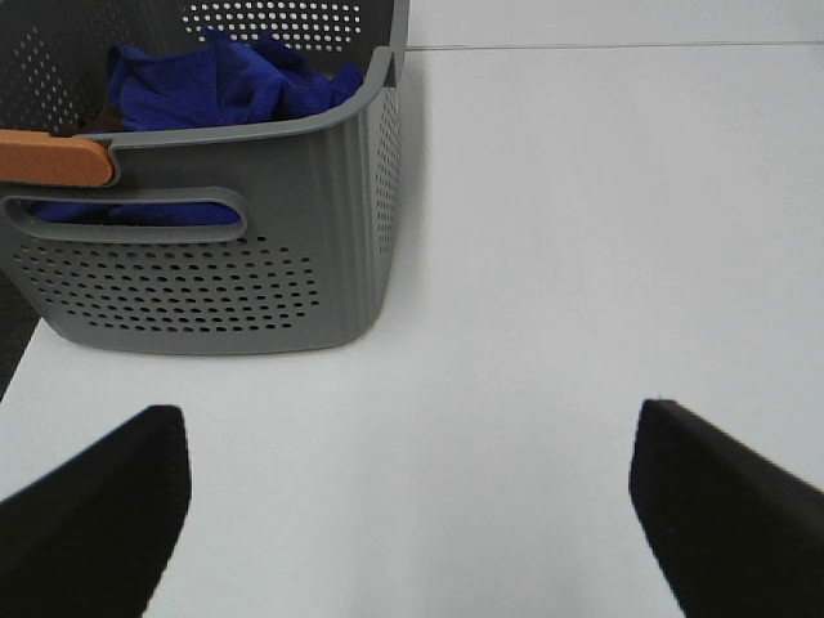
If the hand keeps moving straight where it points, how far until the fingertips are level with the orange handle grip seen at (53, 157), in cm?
18.5 cm
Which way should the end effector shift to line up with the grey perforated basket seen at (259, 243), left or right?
Left
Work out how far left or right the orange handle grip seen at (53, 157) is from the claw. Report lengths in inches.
6.1 in left
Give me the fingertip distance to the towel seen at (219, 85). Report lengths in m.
0.385 m
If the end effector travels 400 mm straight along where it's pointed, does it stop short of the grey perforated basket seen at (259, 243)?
No
